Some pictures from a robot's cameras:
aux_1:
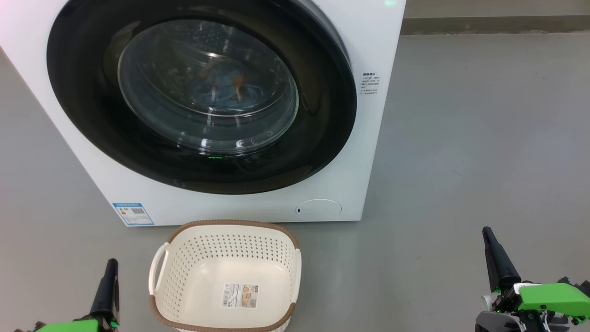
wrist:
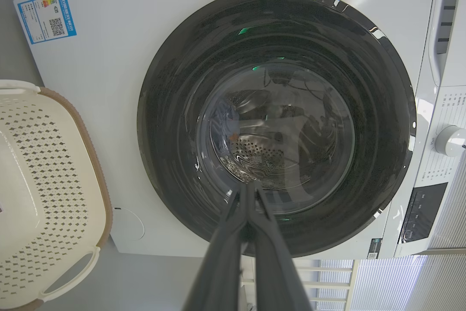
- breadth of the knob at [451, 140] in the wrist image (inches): 2
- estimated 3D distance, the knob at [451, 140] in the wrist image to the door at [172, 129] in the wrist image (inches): 18
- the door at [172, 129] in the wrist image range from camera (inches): 14
